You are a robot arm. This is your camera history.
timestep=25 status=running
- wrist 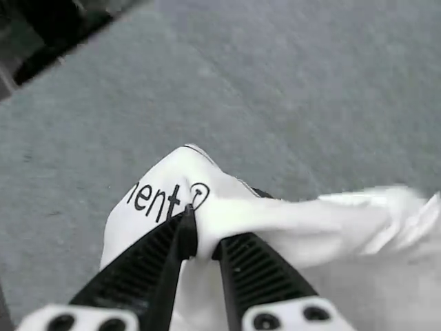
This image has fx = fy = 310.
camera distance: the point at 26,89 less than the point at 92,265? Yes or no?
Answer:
No
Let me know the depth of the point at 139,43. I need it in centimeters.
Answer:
38.6 cm
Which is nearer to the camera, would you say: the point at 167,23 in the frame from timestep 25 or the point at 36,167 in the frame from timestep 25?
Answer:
The point at 36,167 in the frame from timestep 25
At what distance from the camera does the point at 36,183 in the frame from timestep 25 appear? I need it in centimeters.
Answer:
32.6 cm
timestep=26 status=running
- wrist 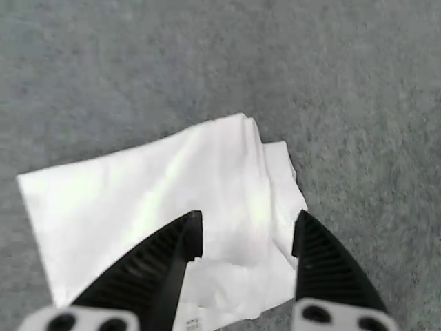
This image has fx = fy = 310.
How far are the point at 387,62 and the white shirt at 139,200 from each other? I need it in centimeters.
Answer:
24.7 cm
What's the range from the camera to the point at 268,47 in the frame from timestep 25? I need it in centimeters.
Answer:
37.1 cm
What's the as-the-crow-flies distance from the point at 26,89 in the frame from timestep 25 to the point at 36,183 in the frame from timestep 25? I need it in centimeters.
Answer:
12.4 cm
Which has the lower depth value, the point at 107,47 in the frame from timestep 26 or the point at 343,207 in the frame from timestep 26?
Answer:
The point at 107,47 in the frame from timestep 26
